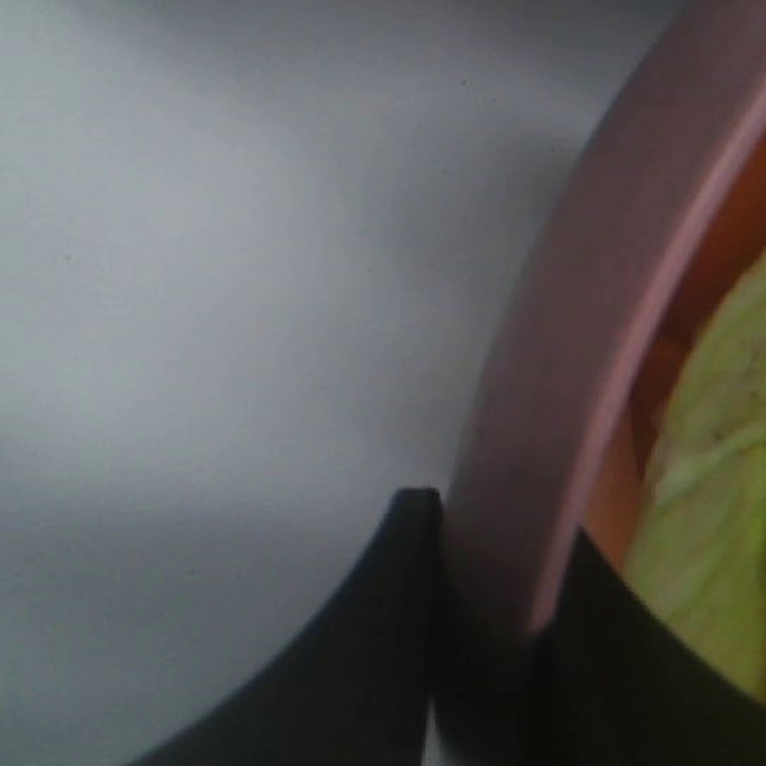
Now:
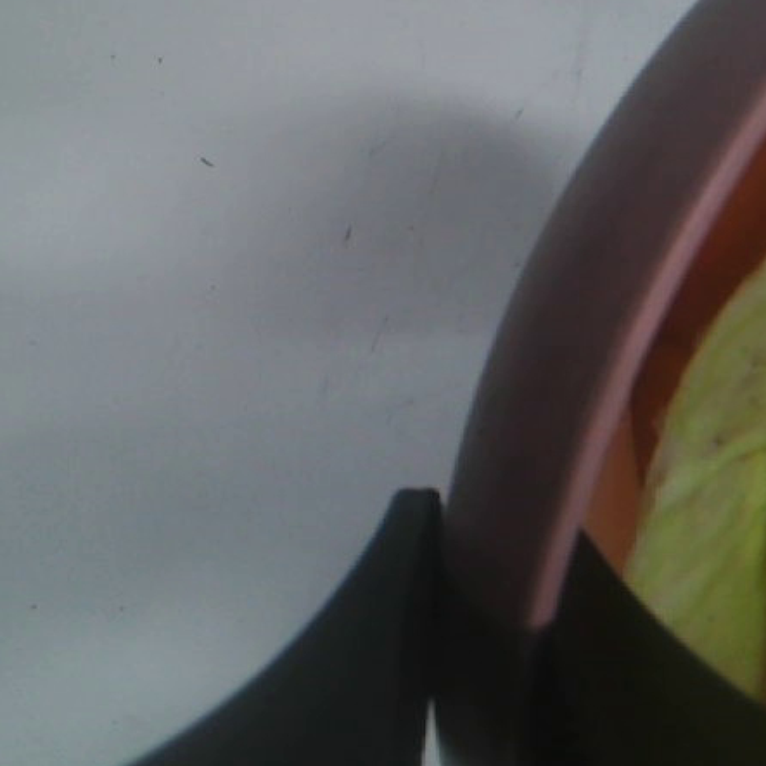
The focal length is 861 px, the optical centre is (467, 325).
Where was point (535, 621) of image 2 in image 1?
on the gripper
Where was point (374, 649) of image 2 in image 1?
on the gripper
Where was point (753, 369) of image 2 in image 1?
moved
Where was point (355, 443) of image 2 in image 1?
out of view
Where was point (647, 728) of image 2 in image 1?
on the gripper
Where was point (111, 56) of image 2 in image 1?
out of view
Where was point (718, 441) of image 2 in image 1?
moved
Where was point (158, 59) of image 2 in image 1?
out of view
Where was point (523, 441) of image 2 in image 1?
moved
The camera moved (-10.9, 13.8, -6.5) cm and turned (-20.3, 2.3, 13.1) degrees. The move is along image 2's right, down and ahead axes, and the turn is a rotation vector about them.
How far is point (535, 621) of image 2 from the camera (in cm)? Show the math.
Same point in image 1: it moves with the camera, so can't triangulate
Estimated depth ≈ 8.4 cm
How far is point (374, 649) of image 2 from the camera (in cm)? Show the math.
Same point in image 1: it moves with the camera, so can't triangulate
Estimated depth ≈ 7.7 cm
